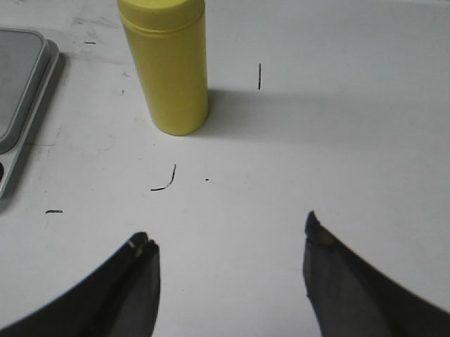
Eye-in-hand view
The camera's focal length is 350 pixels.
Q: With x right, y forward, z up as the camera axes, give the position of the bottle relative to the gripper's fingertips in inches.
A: (-1.7, 4.9, 4.8)
